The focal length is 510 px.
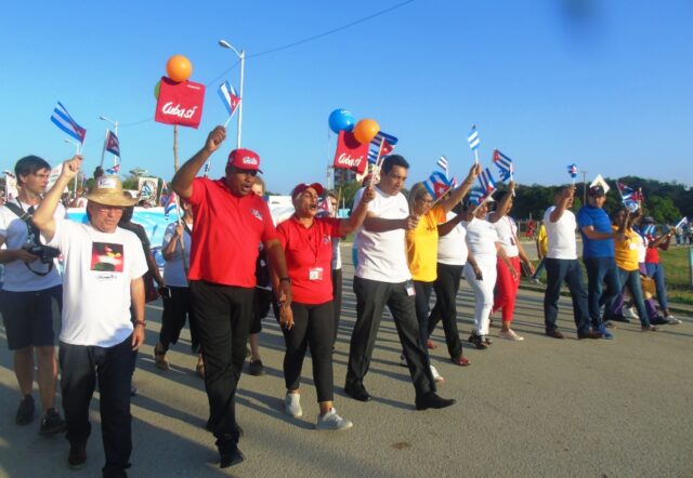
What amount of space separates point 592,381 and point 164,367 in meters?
4.25

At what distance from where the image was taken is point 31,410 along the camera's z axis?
3.86m

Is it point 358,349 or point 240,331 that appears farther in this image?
point 358,349

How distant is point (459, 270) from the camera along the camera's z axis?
217 inches

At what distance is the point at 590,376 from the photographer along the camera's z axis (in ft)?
16.4

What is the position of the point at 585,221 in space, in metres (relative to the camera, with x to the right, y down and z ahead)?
(3.20, -0.24, 6.80)

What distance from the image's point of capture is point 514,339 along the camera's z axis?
6.48 m

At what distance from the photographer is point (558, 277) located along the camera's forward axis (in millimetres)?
6562

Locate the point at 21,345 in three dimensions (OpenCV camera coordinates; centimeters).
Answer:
(-238, 78, 371)

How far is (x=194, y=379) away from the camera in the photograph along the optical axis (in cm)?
493

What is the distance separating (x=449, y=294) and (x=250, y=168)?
2842 mm

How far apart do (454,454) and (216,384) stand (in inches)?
64.3

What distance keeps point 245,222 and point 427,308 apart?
2244mm

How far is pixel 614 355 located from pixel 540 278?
6800 millimetres

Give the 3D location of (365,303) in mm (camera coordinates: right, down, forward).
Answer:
(160, 544, 4277)

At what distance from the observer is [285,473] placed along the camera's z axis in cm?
311

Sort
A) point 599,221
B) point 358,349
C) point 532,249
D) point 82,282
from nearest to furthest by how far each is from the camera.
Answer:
point 82,282 → point 358,349 → point 599,221 → point 532,249

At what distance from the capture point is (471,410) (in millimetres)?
4121

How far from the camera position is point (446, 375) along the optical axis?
4992 mm

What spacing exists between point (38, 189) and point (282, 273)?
77.1 inches

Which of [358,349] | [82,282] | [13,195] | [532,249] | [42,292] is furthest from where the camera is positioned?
[532,249]

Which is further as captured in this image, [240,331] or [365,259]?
[365,259]

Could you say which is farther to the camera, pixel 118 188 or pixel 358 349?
pixel 358 349
